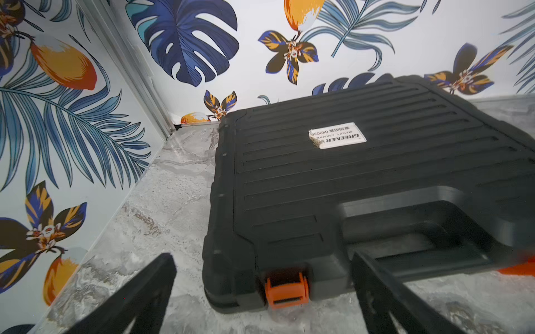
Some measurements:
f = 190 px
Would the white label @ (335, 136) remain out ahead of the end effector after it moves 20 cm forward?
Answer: no
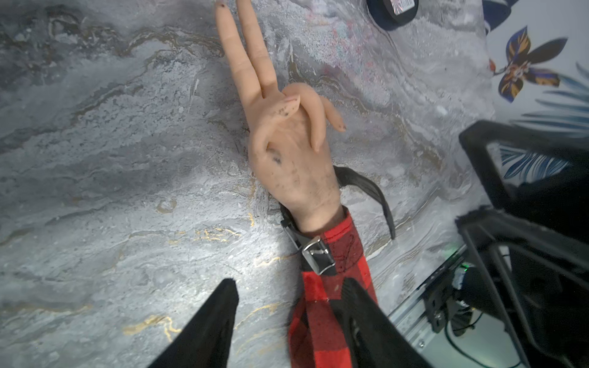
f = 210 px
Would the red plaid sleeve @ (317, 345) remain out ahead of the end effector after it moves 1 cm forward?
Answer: yes
